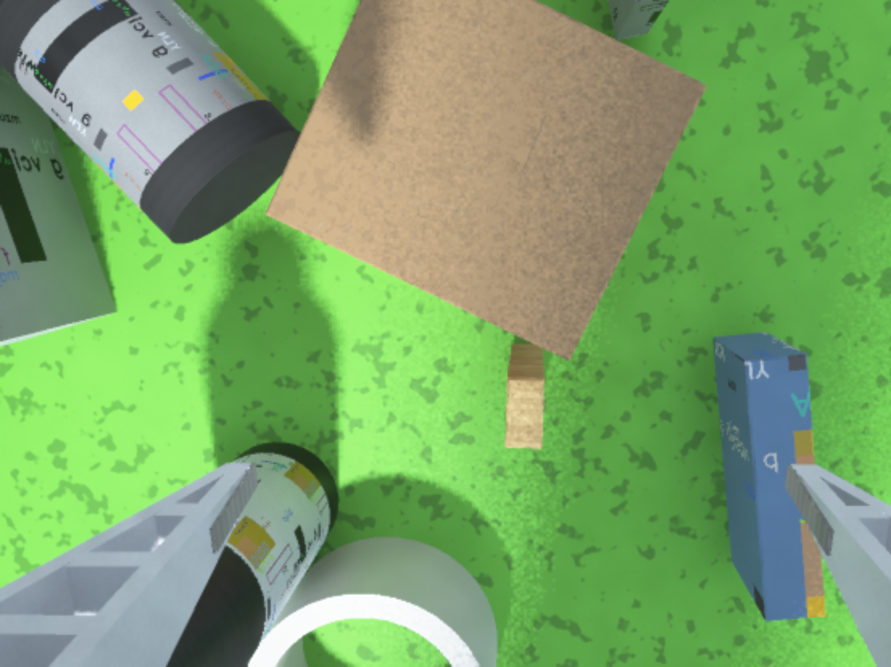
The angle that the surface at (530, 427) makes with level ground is 0°.
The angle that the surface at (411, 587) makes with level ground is 90°.
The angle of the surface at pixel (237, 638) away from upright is 23°.
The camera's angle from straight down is 12°.
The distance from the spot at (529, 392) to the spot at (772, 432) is 8.9 cm.
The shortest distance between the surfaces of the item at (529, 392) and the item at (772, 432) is 7.0 cm.
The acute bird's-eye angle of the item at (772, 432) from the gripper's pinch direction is 84°.
